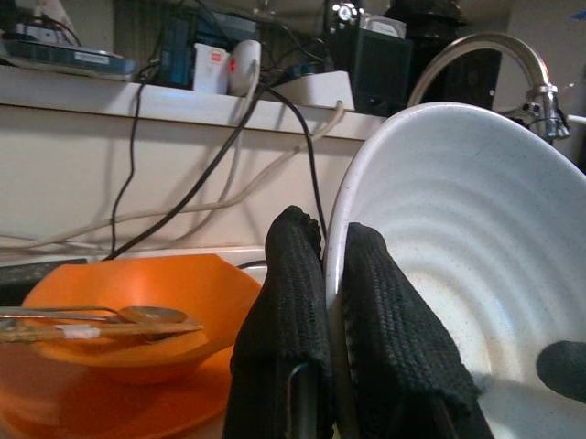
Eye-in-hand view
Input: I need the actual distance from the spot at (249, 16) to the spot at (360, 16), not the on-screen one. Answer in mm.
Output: 227 millimetres
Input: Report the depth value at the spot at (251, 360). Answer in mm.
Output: 60 millimetres
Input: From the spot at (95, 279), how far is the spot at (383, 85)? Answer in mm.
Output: 528 millimetres
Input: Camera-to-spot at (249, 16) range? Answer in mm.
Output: 494 millimetres
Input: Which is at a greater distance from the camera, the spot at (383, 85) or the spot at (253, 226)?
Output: the spot at (383, 85)
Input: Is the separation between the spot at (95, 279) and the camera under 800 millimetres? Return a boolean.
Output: true
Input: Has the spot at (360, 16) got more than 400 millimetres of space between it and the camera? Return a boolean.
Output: true
